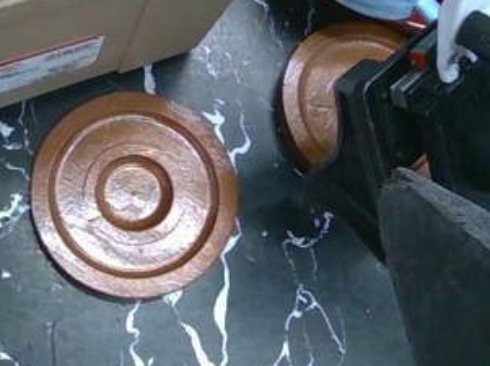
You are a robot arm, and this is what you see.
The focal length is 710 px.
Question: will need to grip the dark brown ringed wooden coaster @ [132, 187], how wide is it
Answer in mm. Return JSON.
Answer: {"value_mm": 109}

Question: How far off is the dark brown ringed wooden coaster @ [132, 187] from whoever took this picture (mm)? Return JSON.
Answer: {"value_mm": 374}

